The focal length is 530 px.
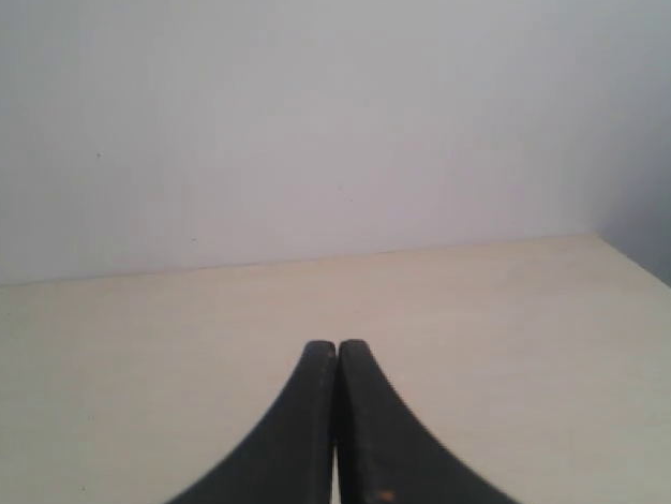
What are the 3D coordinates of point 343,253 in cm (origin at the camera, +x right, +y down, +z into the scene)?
(1.1, 0.2, 69.4)

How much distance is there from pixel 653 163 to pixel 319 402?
72.5cm

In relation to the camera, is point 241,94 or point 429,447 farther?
point 241,94

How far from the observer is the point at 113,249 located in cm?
66.5

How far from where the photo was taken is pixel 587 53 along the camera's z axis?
584 millimetres

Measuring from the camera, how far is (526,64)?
1.921 feet

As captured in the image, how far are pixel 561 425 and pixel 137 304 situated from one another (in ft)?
1.43

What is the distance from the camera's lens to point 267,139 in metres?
0.61

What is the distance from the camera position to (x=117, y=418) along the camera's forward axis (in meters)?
0.43

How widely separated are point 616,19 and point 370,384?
62.0 centimetres

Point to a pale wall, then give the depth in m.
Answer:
(315, 124), 0.603 m

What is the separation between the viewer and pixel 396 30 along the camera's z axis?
554 mm

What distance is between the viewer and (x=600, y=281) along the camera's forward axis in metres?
0.61

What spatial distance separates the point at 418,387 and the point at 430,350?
0.183ft

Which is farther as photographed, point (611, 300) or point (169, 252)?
point (169, 252)

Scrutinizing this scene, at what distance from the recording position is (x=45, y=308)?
58.8cm

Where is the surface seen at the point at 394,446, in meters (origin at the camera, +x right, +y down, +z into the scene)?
(0.008, 0.028, 0.077)

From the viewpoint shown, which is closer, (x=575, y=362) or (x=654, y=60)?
(x=575, y=362)
